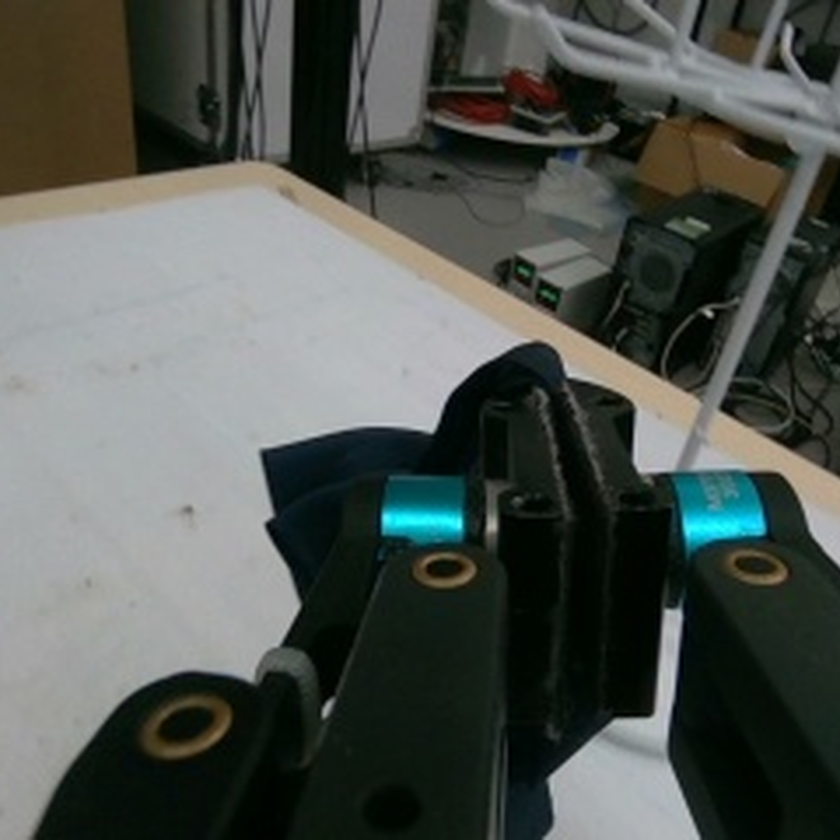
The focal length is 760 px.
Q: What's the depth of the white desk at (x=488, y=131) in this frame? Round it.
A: Its depth is about 110 inches.
